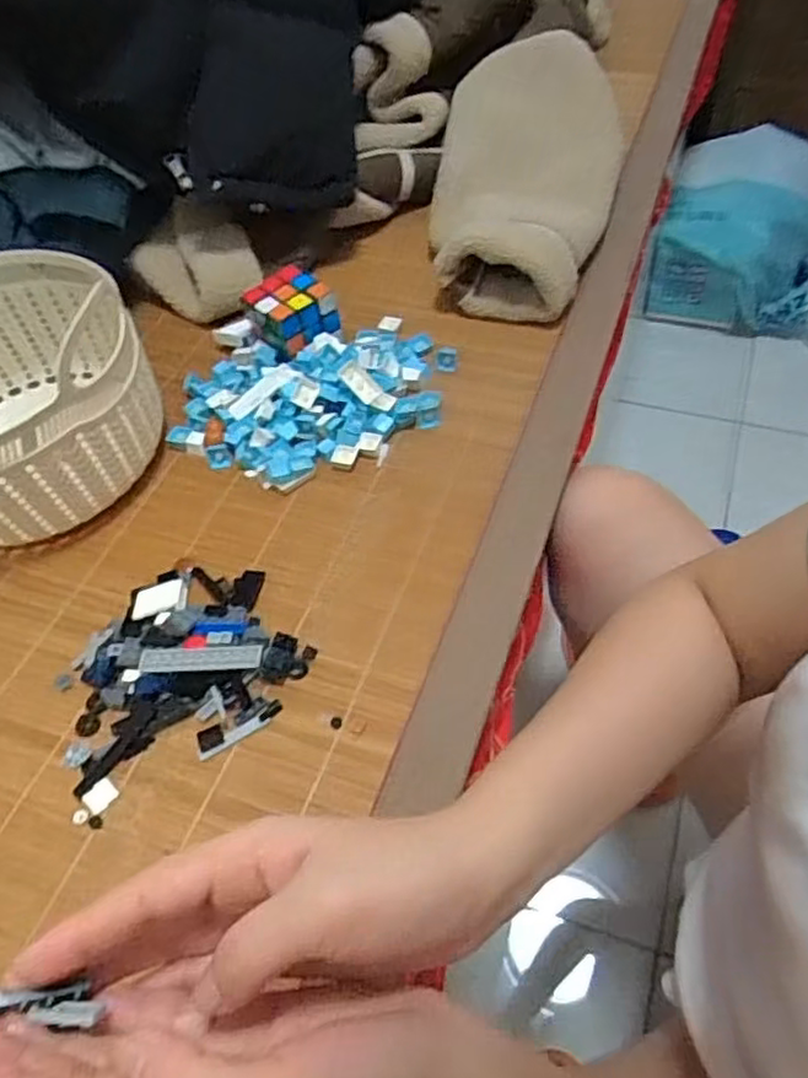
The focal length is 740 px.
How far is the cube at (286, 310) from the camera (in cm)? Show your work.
Edges: (285, 265), (335, 335)
True size ~ 7.6 cm
Apparent size = sqrt((335 - 285)**2 + (335 - 265)**2) = 86 px
Distance = focal length * true size / apparent size = 740 * 7.6 / 86 = 65.4 cm
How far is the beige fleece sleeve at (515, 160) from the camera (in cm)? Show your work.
Edges: (559, 29), (498, 321)
True size ~ 30.5 cm
Apparent size = sqrt((559 - 498)**2 + (321 - 29)**2) = 298 px
Distance = focal length * true size / apparent size = 740 * 30.5 / 298 = 75.7 cm
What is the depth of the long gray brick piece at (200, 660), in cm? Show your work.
Edges: (138, 662), (262, 656)
True size ~ 8.2 cm
Apparent size = sqrt((262 - 138)**2 + (662 - 656)**2) = 124 px
Distance = focal length * true size / apparent size = 740 * 8.2 / 124 = 48.9 cm
